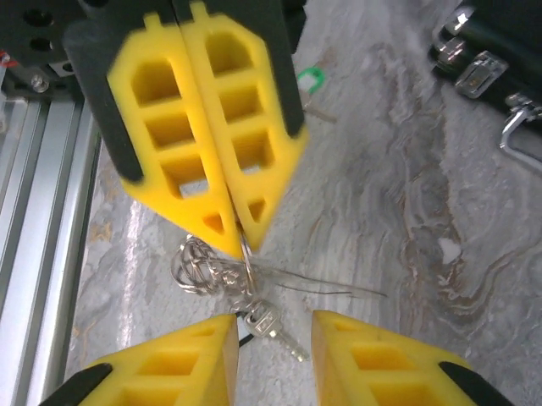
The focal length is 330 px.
- Want the black case at [486, 50] closer to the image centre? Push it from which side, right or left?
- right
- Using clock directions with 12 straight ahead, is the black case at [486, 50] nearer 9 o'clock or 3 o'clock for someone behind the camera facing the same way?
- 3 o'clock
